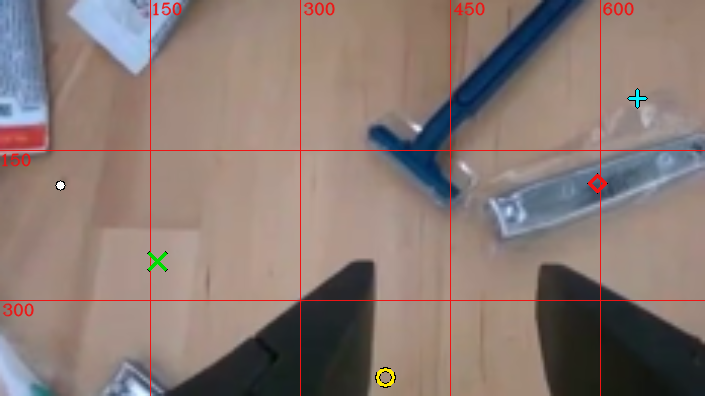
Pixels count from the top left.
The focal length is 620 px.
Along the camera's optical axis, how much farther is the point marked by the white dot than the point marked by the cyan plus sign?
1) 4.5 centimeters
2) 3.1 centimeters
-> 1
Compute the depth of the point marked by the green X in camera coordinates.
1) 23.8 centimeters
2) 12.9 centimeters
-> 1
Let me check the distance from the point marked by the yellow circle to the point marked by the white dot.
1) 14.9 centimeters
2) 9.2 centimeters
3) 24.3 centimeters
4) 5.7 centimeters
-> 1
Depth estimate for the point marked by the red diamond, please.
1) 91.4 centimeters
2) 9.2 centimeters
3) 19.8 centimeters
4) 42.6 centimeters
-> 3
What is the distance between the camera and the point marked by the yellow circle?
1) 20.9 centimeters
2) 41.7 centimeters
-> 1
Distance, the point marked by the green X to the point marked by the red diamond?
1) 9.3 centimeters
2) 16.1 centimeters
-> 2
